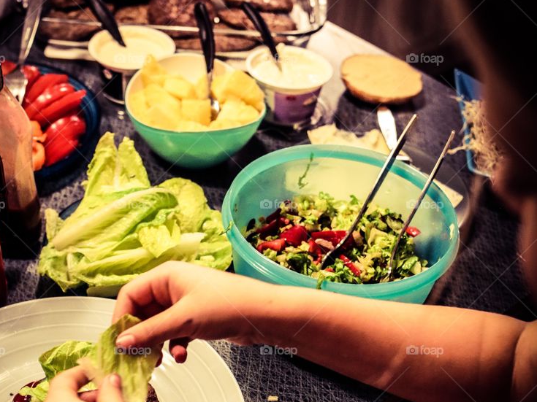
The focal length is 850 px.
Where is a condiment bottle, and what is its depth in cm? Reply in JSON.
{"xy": [4, 153], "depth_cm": 69.1}
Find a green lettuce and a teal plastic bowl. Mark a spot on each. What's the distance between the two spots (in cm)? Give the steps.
Green lettuce: at (130, 226), depth: about 72.1 cm
Teal plastic bowl: at (340, 184), depth: about 77.5 cm
Gap in the image plane: about 19.2 cm
Depth gap = 77.5 - 72.1 = 5.4 cm
Total distance = sqrt(gap in the image plane^2 + depth gap^2) = sqrt(19.2^2 + 5.4^2) = 19.9 cm
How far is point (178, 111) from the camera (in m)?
0.81
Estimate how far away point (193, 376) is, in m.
0.63
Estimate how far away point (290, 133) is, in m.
0.89
